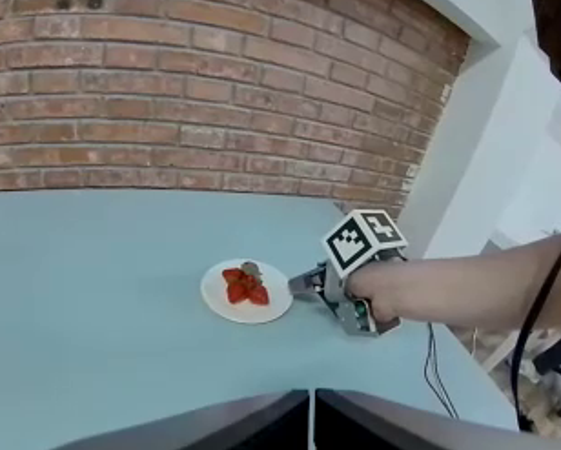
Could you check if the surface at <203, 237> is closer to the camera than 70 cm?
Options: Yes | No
Yes
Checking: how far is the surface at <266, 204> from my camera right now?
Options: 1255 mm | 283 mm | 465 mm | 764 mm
764 mm
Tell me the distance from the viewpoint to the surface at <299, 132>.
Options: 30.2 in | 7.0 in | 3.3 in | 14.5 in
30.2 in
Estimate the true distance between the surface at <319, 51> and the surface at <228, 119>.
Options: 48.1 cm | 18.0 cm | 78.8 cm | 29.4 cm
29.4 cm
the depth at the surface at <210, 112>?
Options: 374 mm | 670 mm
670 mm
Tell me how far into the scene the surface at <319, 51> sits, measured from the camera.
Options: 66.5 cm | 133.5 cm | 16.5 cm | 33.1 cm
66.5 cm
